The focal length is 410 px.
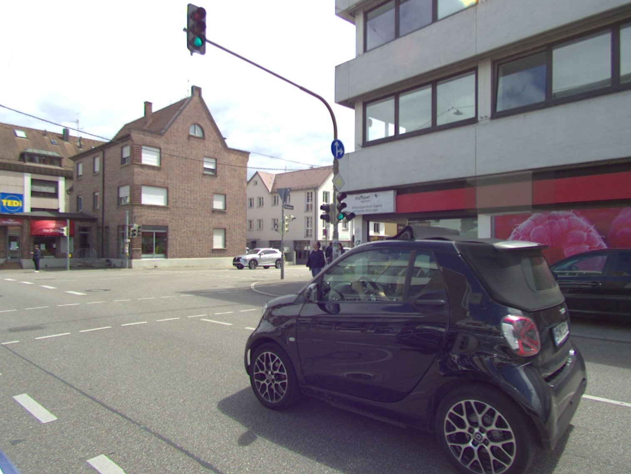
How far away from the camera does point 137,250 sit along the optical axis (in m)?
30.4

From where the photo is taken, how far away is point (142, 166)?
101ft

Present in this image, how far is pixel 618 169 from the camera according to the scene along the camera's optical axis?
1066cm

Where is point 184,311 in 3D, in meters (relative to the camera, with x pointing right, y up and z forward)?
(-3.18, -1.75, 10.01)

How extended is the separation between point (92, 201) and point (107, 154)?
182 inches

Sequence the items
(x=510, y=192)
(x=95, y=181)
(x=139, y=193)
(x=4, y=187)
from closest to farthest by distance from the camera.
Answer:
(x=510, y=192), (x=139, y=193), (x=95, y=181), (x=4, y=187)

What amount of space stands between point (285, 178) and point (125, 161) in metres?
21.1

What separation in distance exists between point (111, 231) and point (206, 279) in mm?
15437

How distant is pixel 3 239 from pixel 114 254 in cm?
813

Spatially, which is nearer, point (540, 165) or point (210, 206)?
point (540, 165)

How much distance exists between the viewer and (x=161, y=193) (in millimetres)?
32047

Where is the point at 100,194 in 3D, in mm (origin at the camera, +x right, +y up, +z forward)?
(-17700, 3400, 34185)

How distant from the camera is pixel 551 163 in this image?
11192 mm

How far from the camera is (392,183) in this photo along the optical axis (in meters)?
15.0

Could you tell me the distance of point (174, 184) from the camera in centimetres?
3274

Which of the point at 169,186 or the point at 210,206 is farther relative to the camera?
the point at 210,206

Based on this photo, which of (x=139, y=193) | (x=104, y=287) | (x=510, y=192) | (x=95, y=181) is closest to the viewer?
(x=510, y=192)

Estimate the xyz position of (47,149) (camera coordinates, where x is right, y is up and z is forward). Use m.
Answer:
(-31.66, 9.98, 48.88)

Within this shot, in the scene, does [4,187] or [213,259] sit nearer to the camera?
[213,259]

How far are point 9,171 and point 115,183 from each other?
19.8 meters

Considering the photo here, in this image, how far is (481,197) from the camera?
1281cm

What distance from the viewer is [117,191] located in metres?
32.2

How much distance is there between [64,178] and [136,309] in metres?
44.8
